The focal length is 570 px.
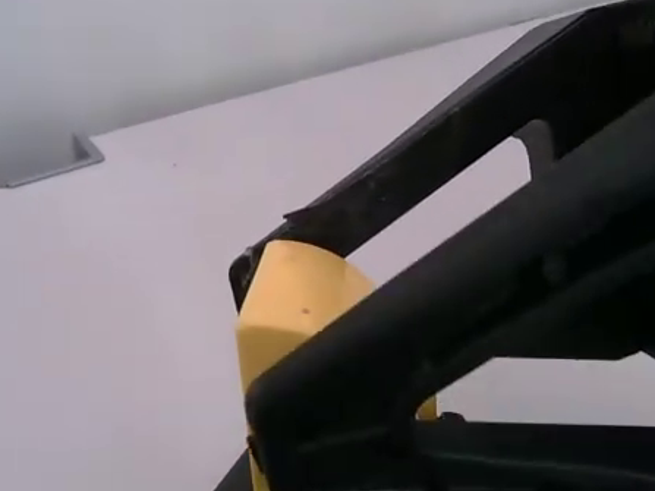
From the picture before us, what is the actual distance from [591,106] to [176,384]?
0.214 metres

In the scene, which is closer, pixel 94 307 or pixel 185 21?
pixel 94 307

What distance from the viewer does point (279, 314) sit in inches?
2.70

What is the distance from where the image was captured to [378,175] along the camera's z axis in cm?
9.2

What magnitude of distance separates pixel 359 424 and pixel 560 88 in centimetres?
7.2

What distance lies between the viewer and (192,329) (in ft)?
0.928

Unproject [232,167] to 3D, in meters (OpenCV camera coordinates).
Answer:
(-0.064, -0.052, 0.389)

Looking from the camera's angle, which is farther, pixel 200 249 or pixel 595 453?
pixel 200 249

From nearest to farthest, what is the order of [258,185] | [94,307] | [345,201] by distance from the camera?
[345,201] → [94,307] → [258,185]

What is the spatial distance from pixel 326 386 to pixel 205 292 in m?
0.256

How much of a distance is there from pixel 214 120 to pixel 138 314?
195mm

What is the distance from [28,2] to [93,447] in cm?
27.1

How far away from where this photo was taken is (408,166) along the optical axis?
93mm

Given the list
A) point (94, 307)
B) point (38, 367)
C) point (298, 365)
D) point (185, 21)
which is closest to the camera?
point (298, 365)

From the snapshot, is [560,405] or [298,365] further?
[560,405]

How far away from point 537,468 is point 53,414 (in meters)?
0.233

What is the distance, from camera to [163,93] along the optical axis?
443 mm

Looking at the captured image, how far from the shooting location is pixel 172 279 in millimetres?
307

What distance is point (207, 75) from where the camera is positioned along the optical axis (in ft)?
1.507

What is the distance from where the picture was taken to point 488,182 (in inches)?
15.94

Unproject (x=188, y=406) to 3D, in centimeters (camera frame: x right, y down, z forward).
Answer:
(-6.0, 7.0, 25.1)

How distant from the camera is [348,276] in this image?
0.083m

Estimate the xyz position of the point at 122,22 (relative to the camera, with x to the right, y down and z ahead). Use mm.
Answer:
(-139, -152, 394)
